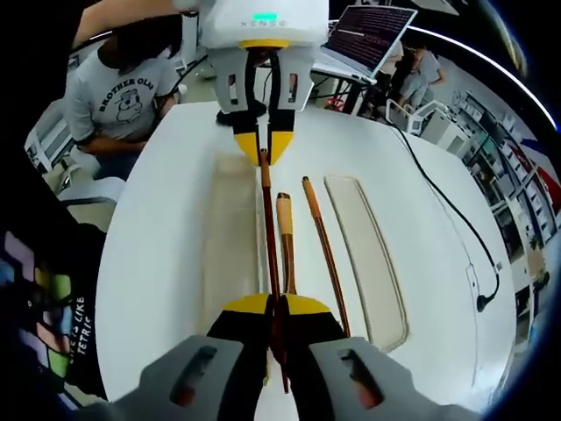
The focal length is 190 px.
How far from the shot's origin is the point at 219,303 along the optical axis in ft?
0.45

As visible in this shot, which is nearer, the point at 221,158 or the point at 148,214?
the point at 148,214

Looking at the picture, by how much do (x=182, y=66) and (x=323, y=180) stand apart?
111.88 inches

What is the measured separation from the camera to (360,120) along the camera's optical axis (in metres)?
0.40

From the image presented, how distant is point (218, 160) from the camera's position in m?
0.23

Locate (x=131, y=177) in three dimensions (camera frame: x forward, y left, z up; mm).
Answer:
(196, 208, 46)

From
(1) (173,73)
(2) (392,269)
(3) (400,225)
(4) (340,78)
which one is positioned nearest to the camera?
(2) (392,269)

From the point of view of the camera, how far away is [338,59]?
0.37 m

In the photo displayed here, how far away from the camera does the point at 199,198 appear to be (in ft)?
0.64

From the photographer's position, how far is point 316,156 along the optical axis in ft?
0.89

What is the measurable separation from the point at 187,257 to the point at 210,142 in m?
0.18

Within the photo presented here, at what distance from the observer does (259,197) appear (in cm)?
20.8

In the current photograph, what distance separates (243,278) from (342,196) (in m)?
0.16

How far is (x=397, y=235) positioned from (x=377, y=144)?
227 mm

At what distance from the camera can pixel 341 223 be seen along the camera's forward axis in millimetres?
208

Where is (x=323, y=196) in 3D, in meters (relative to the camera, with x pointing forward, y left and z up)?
(0.225, -0.056, 0.017)

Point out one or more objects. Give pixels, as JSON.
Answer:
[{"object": "open laptop", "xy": [368, 35]}, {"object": "black cable", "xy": [464, 220]}, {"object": "grey printed T-shirt", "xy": [123, 97]}]

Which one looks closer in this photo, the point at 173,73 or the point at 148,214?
the point at 148,214
